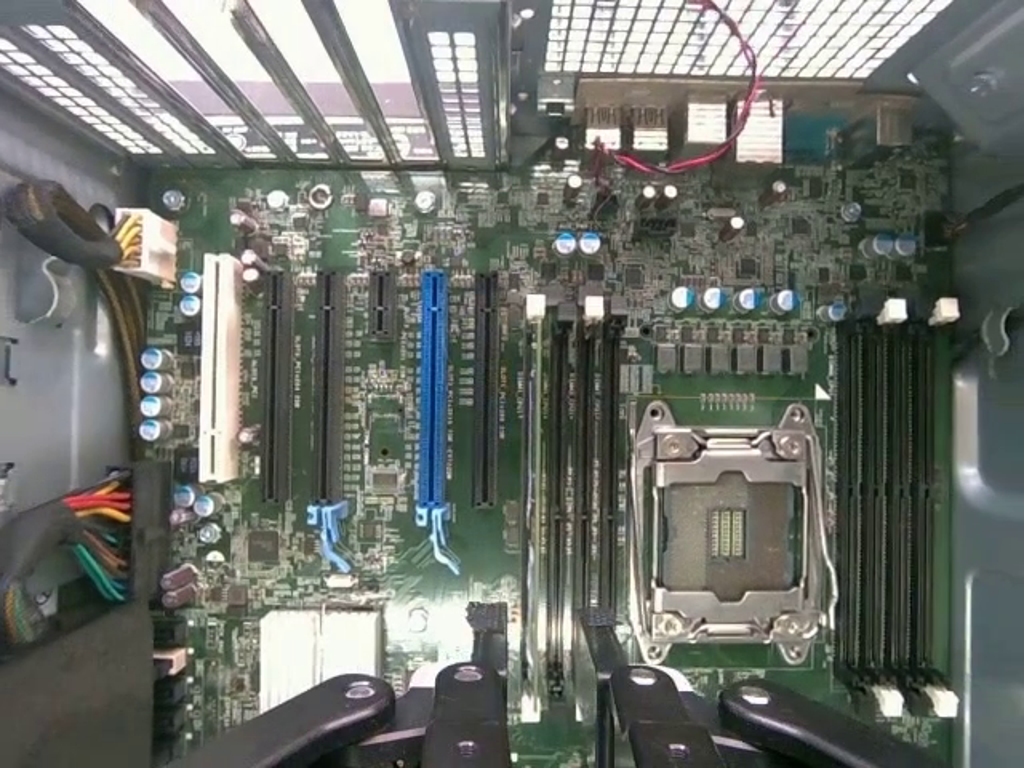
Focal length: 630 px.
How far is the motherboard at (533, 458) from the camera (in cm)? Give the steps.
True size ≈ 31.0 cm
Opposite edges: (174, 470), (948, 445)
Size in pixels = sqrt((948 - 174)^2 + (470 - 445)^2) = 774 px
Depth = focal length * true size / size in pixels = 630 * 31.0 / 774 = 25.2 cm
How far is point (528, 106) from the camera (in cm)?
23.6
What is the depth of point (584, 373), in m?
0.251
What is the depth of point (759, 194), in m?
0.254
